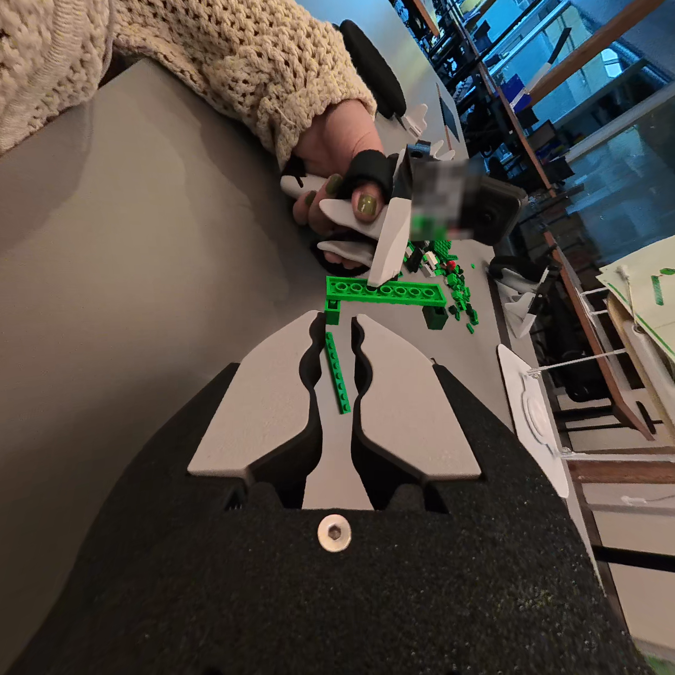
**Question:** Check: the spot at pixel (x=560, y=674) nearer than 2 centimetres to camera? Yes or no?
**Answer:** No

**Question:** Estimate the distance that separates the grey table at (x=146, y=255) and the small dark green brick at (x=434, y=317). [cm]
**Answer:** About 16.2 centimetres

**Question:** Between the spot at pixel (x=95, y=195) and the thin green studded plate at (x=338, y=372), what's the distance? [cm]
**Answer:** About 17.8 centimetres

